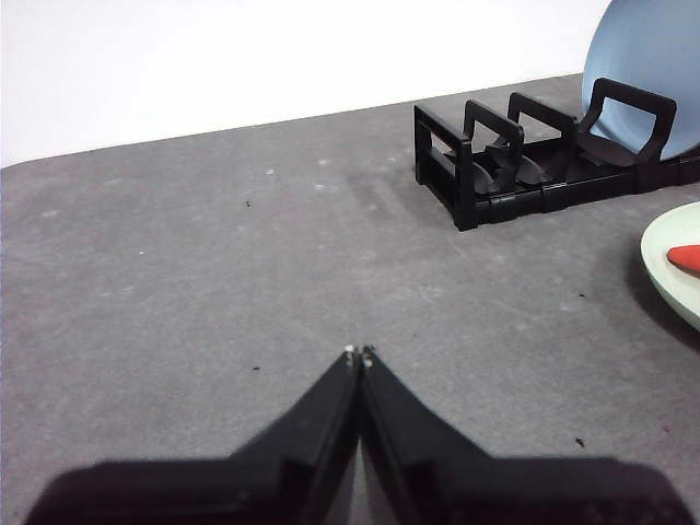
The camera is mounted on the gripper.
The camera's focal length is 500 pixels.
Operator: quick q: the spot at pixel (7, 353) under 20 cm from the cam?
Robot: No.
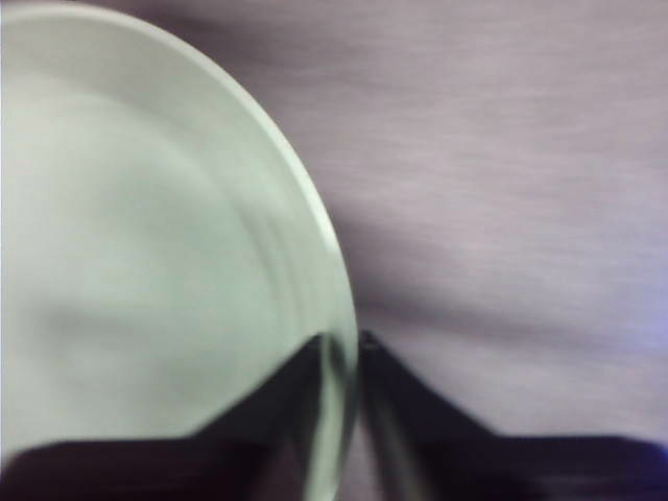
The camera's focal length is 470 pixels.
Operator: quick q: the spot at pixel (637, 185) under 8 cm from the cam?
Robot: No.
